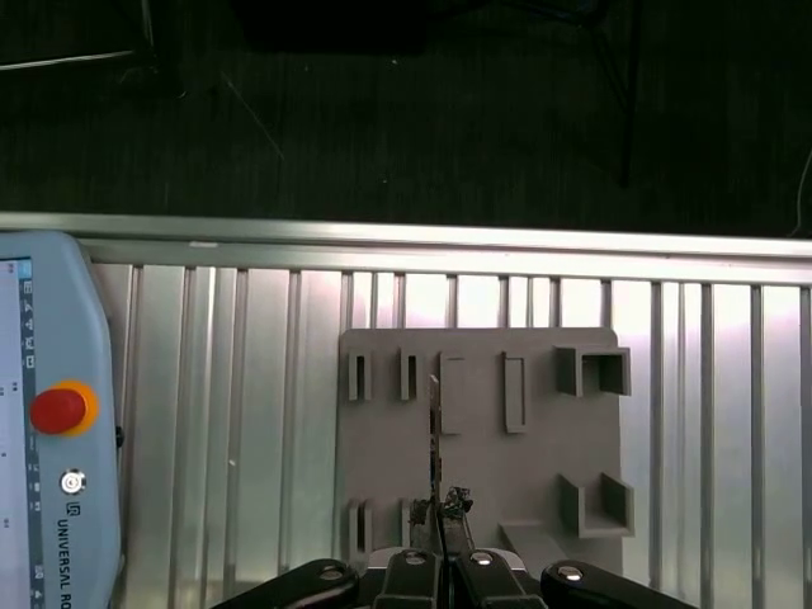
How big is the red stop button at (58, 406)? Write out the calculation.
Real size: about 2.8 cm
Edges: (58, 388), (58, 433)
Apparent size = 433 - 388 = 45 px
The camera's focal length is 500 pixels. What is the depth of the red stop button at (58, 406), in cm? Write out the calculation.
Depth = focal length * real size / apparent size = 500 * 2.8 / 45 = 31.1 cm
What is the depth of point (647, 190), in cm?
122.1
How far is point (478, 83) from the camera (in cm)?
123.0
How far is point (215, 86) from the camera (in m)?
1.210
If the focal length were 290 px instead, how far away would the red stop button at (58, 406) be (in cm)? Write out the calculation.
Depth = focal length * real size / apparent size = 290 * 2.8 / 45 = 18.0 cm
